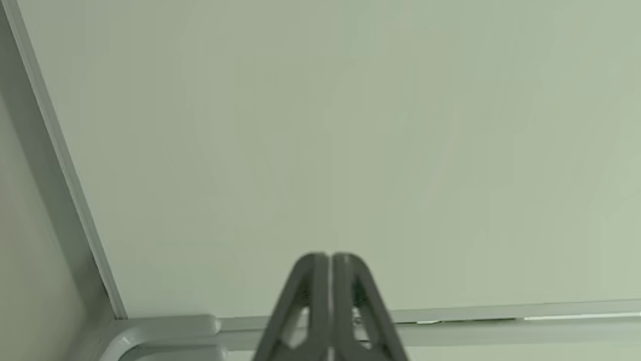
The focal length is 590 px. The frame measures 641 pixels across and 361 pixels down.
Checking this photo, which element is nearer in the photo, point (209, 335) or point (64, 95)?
point (64, 95)

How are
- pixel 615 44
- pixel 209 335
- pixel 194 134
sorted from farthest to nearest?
pixel 209 335
pixel 194 134
pixel 615 44

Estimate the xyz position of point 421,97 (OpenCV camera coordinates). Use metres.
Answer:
(0.132, -0.106, 0.781)

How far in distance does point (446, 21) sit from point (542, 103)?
0.547ft

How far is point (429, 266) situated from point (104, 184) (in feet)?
1.648

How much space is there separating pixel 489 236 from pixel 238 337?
17.59 inches

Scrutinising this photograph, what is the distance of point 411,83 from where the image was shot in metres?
0.774

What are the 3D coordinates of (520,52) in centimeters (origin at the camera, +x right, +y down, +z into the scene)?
(24.7, -15.6, 74.6)

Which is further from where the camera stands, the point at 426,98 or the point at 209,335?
the point at 209,335

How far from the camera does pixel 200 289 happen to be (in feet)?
3.112

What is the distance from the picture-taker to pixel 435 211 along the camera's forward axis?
860 millimetres

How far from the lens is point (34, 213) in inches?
34.47

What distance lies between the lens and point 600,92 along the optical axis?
76.2cm

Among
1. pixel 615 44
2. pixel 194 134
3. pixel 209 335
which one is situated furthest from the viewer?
pixel 209 335

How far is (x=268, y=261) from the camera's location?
0.916 metres

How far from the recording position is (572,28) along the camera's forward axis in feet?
2.387

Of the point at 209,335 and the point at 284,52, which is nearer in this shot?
the point at 284,52

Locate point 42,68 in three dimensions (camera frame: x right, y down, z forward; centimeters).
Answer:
(-36.6, -14.8, 79.1)

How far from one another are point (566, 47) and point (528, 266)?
0.329m

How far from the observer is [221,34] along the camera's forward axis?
0.759m

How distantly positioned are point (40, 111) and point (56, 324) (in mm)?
331

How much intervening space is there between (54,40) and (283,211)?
379 millimetres

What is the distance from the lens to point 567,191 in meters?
0.830
